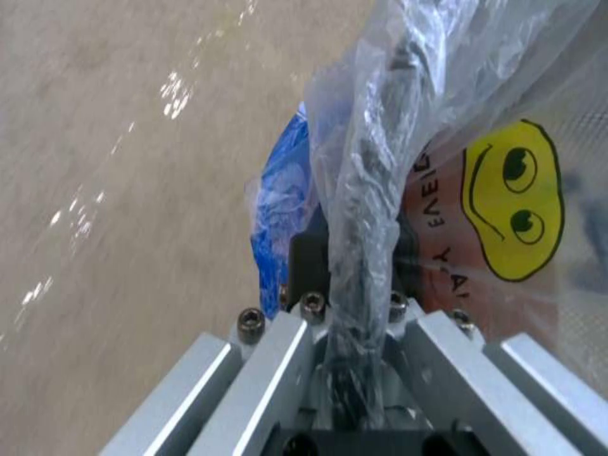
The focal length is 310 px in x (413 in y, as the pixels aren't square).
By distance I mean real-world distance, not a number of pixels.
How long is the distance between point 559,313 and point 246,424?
20.2 cm

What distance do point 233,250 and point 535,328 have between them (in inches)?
13.41

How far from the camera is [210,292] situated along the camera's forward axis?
40.7 centimetres

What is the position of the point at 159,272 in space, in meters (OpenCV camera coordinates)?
(-0.184, 0.045, 0.396)

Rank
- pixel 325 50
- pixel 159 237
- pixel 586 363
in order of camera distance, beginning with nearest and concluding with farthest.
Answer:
pixel 586 363 → pixel 159 237 → pixel 325 50

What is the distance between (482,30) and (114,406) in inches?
16.33

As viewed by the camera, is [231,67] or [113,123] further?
[231,67]

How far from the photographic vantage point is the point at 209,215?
0.434 metres

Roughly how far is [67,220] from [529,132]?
0.467m

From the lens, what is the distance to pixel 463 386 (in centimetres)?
7.0

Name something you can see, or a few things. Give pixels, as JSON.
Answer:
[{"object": "bin wall", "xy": [443, 209]}, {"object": "bunched bag", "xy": [373, 158]}]

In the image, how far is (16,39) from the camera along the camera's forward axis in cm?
42.2

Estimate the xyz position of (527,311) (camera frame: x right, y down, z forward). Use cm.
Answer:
(14.0, 4.0, 19.1)

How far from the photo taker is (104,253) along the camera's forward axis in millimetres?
383

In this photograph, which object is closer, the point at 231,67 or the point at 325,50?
the point at 231,67

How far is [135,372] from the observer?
0.359m

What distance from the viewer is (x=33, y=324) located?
34.3cm

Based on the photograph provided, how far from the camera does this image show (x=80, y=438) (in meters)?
0.329
